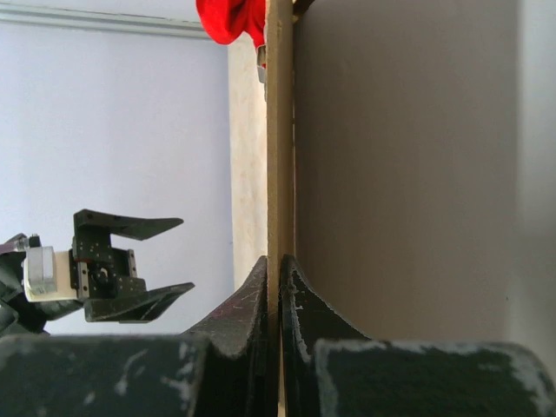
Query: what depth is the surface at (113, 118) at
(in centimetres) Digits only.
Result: 87
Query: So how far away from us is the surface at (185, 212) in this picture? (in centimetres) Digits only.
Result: 92
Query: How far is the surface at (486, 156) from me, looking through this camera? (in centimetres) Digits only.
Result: 19
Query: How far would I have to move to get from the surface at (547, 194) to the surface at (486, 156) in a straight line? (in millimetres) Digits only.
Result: 35
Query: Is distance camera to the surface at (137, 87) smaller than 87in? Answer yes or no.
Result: yes
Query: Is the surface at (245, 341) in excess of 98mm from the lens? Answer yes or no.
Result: no
